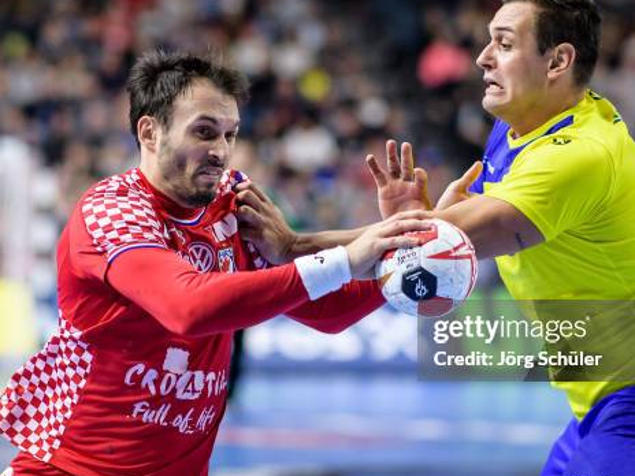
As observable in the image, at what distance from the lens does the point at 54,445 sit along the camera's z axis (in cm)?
897

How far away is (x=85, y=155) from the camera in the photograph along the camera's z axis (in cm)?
3189

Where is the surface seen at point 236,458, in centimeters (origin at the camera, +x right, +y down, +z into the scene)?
(-63, 170, 2064)

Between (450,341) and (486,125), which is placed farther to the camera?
(486,125)

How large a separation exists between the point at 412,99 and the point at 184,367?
96.3 ft

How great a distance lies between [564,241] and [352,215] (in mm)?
22106

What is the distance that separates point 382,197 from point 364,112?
85.4 ft

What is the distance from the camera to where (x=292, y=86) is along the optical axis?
119 ft

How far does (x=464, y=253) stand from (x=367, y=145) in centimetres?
2706

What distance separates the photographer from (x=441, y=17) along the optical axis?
3865cm

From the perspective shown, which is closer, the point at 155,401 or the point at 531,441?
the point at 155,401

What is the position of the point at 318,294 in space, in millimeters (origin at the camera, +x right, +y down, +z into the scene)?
(2, 173, 8195)

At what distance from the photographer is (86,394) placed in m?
8.95

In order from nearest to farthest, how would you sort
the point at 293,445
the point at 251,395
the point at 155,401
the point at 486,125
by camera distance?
the point at 155,401, the point at 293,445, the point at 251,395, the point at 486,125

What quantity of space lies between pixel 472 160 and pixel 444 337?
83.3ft

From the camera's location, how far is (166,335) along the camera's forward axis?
8.89m

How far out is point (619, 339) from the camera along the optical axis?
951 cm

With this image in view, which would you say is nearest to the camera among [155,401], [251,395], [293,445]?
[155,401]

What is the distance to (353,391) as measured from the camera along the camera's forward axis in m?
28.4

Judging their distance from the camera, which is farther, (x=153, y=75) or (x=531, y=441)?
(x=531, y=441)

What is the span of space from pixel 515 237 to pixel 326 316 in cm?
139

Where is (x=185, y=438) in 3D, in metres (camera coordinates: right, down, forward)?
(-0.45, 0.68, 9.10)

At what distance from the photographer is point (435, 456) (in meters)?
21.2
